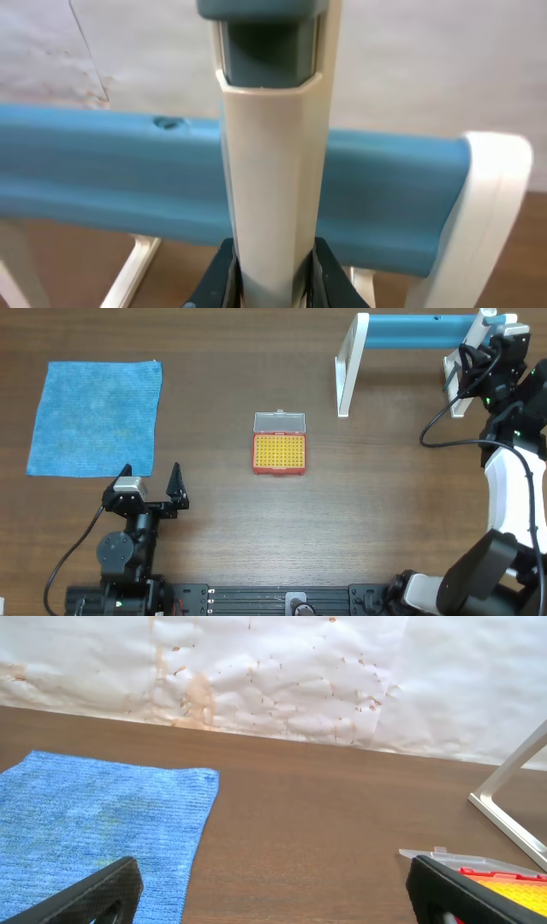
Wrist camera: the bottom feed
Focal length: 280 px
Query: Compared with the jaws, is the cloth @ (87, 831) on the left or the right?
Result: left
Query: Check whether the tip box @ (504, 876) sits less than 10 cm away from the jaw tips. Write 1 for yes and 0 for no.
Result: 0
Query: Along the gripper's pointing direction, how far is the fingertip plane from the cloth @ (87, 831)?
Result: approx. 16.3 cm
